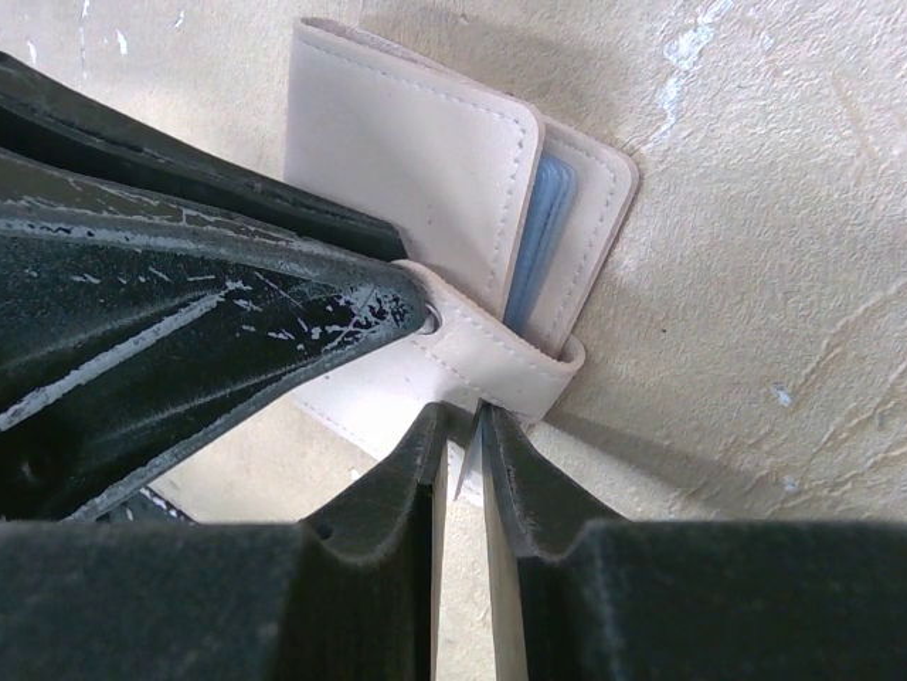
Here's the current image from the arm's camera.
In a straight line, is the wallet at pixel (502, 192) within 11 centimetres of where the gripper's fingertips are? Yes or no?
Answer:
Yes.
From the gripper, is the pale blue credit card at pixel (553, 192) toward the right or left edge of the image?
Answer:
Right.
